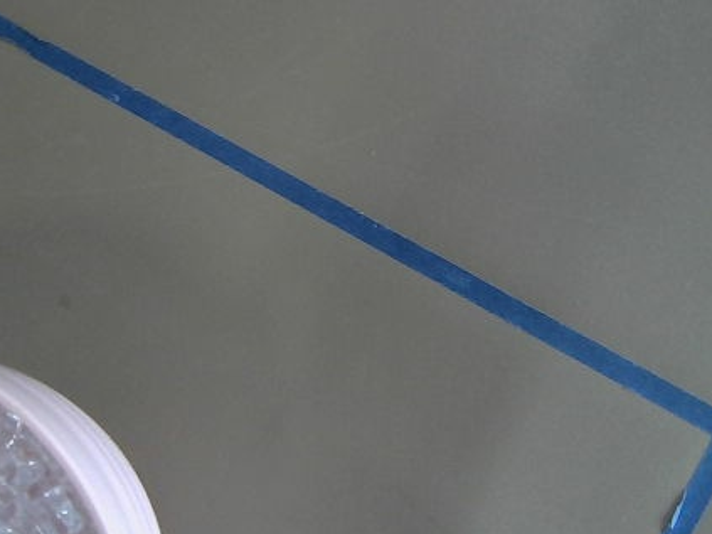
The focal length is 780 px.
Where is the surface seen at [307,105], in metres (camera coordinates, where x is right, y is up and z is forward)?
(-0.021, 0.069, 0.330)

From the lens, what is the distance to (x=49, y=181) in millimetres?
348

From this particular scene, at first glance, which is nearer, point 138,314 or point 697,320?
point 697,320

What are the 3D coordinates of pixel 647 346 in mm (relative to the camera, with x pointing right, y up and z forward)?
(116, -32, 305)

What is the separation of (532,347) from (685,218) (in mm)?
80

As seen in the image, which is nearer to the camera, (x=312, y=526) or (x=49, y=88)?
(x=312, y=526)

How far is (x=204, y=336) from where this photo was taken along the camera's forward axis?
1.101ft

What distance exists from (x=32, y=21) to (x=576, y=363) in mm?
279

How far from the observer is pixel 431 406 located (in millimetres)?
320

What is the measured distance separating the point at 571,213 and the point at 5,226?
0.800ft

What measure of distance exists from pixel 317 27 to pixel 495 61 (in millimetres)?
78

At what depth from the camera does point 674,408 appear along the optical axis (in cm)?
30.3

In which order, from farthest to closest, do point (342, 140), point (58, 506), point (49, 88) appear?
point (49, 88)
point (342, 140)
point (58, 506)

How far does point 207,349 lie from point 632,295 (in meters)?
0.176

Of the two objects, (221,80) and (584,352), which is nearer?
(584,352)

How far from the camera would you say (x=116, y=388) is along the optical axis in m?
0.341

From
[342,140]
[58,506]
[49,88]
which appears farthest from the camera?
[49,88]

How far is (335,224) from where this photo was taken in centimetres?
32.7

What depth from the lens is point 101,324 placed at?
343 mm

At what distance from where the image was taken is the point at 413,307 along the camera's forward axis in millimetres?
321

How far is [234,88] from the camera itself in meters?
0.335

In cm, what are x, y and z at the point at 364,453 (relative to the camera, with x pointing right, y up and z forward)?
(0.4, -7.6, 32.4)

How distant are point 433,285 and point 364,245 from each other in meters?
0.033
